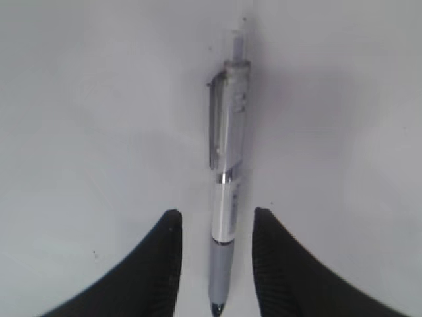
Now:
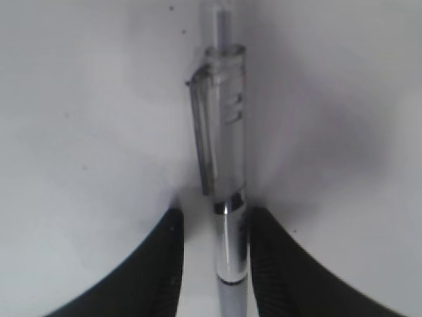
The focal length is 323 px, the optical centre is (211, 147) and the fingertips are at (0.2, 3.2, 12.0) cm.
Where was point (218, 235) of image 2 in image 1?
[215, 203]
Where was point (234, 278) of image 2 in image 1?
[224, 239]
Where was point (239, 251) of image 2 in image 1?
[230, 215]
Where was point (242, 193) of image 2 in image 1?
[237, 168]
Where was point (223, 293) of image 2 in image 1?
[214, 252]
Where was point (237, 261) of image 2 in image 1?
[228, 223]
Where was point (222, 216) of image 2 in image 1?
[221, 186]
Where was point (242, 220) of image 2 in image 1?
[236, 190]
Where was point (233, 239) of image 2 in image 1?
[227, 205]
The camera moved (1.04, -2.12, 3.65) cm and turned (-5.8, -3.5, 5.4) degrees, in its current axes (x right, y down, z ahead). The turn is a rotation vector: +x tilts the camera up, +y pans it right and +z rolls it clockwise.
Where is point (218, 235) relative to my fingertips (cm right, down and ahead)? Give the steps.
Match in image 1: (215, 203)
Lens distortion: small
Corrected for the turn = (215, 203) rotated by (5.8, 3.5, -5.4) degrees = (238, 168)
Shift in y = 168 - 235 = -67 px
Pixels from centre = 168 - 147 = 21 px
Depth = (focal length * move down - pixels from centre * move ahead) / shift = (323 * (-2.12) - 21 * 3.65) / (-67) = (-684.76 - 76.65) / (-67) = -761.41 / (-67) = 11.4 cm
Right of the camera = (x - centre x) * depth / focal length = (218 - 211) * 11.4 / 323 = 0.2 cm
Down from the camera = (y - centre y) * depth / focal length = (235 - 147) * 11.4 / 323 = 3.1 cm
Offset = (right, down, depth) - fingertips = (0.2, 3.1, 11.4) - (0.2, 3.2, 12.0) = (0.0, -0.1, -0.6) cm
Between the fingers? yes
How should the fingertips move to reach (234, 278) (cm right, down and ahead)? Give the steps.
Match in image 1: (224, 239)
Lens distortion: small
Corrected for the turn = (224, 239) rotated by (5.8, 3.5, -5.4) degrees = (250, 202)
Shift in y = 202 - 278 = -76 px
Pixels from centre = 202 - 147 = 55 px
Depth = (focal length * move down - pixels from centre * move ahead) / shift = (323 * (-2.12) - 55 * 3.65) / (-76) = (-684.76 - 200.75) / (-76) = -885.51 / (-76) = 11.7 cm
Right of the camera = (x - centre x) * depth / focal length = (234 - 211) * 11.7 / 323 = 0.8 cm
Down from the camera = (y - centre y) * depth / focal length = (278 - 147) * 11.7 / 323 = 4.7 cm
Offset = (right, down, depth) - fingertips = (0.8, 4.7, 11.7) - (0.2, 3.2, 12.0) = (0.6, 1.5, -0.3) cm
Between the fingers? maybe
